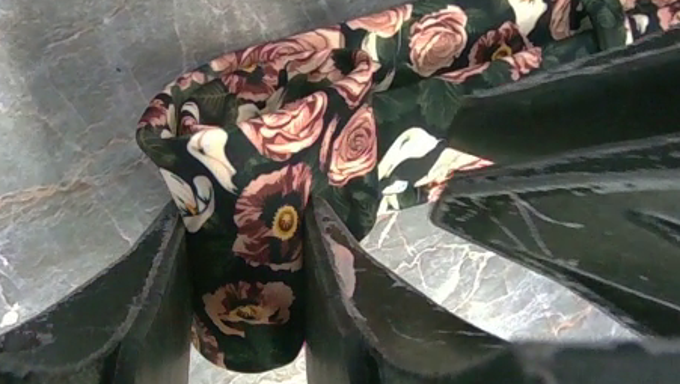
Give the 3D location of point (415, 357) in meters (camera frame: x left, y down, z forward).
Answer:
(-0.007, 0.016, 0.067)

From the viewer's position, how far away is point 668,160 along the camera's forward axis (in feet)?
0.36

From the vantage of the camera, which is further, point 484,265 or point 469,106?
point 484,265

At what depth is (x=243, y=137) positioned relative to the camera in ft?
0.37

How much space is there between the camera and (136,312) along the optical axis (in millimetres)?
83

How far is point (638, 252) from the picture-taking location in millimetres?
124

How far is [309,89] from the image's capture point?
0.14 m

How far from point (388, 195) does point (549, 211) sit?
0.177ft

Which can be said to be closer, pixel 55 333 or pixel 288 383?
pixel 55 333

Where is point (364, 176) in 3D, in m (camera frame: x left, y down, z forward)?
(-0.005, -0.004, 0.161)

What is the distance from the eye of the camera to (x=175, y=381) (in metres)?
0.10

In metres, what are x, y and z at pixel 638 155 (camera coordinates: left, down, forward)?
(-0.049, -0.006, 0.114)

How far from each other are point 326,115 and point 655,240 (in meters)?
0.06

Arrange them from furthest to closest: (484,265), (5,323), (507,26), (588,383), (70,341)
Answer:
(484,265) → (507,26) → (5,323) → (70,341) → (588,383)

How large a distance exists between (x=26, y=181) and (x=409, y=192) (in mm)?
99

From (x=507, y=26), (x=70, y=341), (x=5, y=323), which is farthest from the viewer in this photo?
(x=507, y=26)

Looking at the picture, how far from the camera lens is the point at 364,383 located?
0.210 ft

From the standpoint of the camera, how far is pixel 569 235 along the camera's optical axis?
4.99 inches

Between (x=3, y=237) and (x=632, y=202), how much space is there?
141 millimetres

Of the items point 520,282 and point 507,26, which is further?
point 520,282

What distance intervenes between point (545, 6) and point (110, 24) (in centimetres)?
12.5

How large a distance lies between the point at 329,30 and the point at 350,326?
0.347 feet

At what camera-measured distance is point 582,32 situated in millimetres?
207
